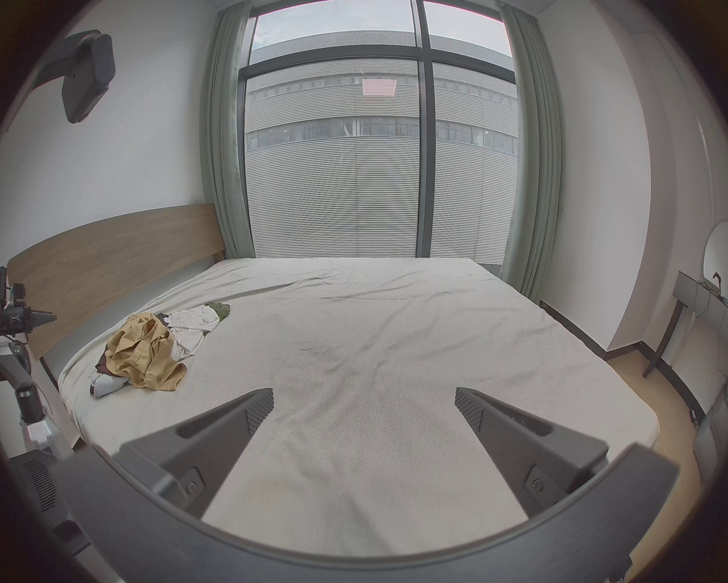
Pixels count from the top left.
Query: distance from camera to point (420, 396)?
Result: approx. 36.0 centimetres
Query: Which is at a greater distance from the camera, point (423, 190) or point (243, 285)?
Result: point (423, 190)
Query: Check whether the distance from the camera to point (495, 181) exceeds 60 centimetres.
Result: yes
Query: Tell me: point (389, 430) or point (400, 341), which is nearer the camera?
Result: point (389, 430)
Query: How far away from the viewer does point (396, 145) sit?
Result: approx. 122.7 centimetres
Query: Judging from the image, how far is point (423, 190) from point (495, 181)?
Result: approx. 58.0 centimetres
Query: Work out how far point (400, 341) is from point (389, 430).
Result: approx. 26.4 centimetres
